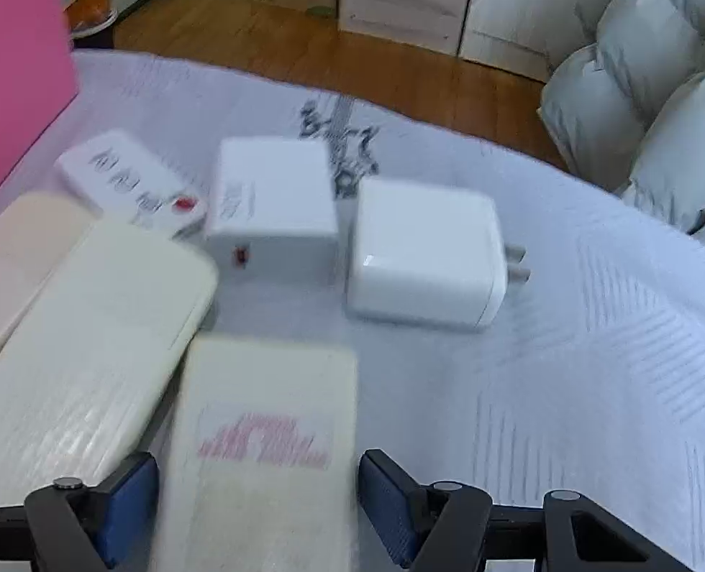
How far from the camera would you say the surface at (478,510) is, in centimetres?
The camera is 8.6 cm from the surface at (478,510).

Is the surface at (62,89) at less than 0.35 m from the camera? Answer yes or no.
yes

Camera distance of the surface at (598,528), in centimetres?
Depth: 8.0 cm.

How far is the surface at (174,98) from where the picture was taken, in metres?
0.270 m, roughly.

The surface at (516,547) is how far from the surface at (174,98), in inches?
Estimated: 10.6 in.

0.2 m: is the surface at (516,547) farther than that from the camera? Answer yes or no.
no

